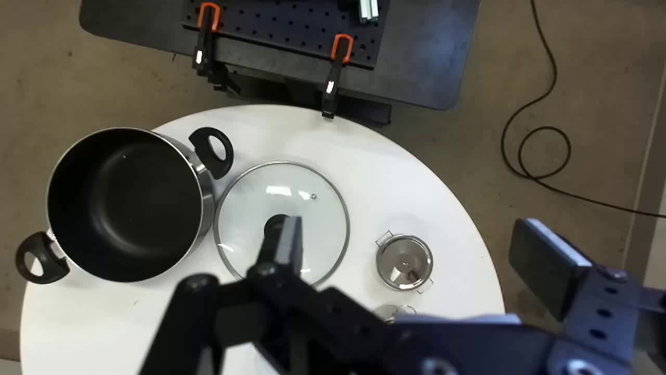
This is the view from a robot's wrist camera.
> How much depth separates the spot at pixel column 342, row 155 from the spot at pixel column 592, row 187 in millimeters?
755
> Please give distance of the spot at pixel column 260, row 153 from the spot at pixel column 592, row 187. Give it in millimeters.
1353
> please estimate depth for the spot at pixel column 625, row 93
Give it in millimeters.
1441
> Which of these two is further from the camera: the spot at pixel column 152, row 91, the spot at pixel column 479, row 314?
spot at pixel column 152, row 91
> Tell me how far it is between the spot at pixel column 152, row 91 and the spot at pixel column 67, row 212. Give it in millimeters.
887
> Depth reading at the spot at pixel column 260, row 153 in millimeters?
703
